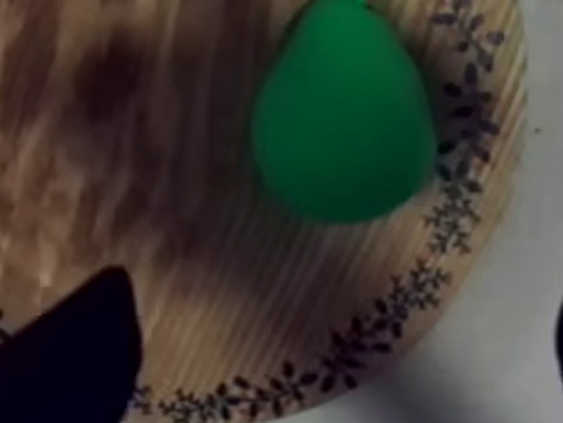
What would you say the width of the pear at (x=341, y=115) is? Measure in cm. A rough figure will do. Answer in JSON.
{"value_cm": 6}

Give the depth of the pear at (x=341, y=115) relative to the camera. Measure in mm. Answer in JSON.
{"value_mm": 219}

